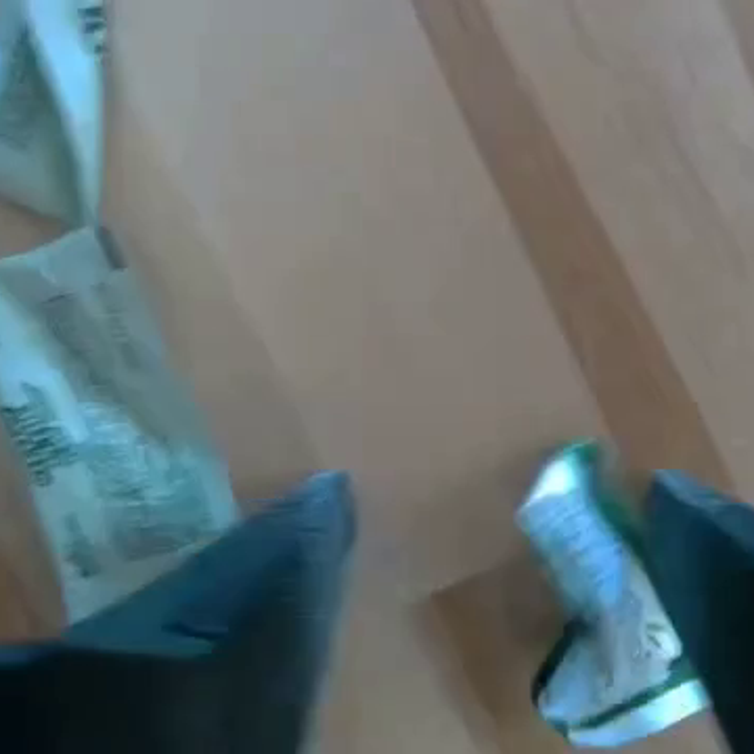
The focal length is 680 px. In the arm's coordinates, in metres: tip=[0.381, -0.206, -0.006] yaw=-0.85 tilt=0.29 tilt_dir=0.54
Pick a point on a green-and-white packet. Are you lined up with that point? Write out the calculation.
Green-and-white packet: pixel (13, 137)
Going straight down, the gripper lands at: (506, 494)
Gap right in the image ≈ -0.070 m
Gap up in the image ≈ 0.054 m
Image right, in the arm's axes = (cos(yaw), sin(yaw)) = (cos(-0.85), sin(-0.85)) = (0.660, -0.751)
Image up, in the arm's axes = (-sin(yaw), cos(yaw)) = (0.751, 0.660)
Move = gap right × image right + gap up × image up = -0.070 × (0.660, -0.751) + 0.054 × (0.751, 0.660) = (-0.006, 0.088) m
Target = tip + move = (0.381, -0.206) + (-0.006, 0.088) = (0.375, -0.118) m
Distance to move = √((-0.006)² + 0.088²) = 0.088 m
Lined up (within 0.02 m)? 0.088 ≥ 0.02, so no
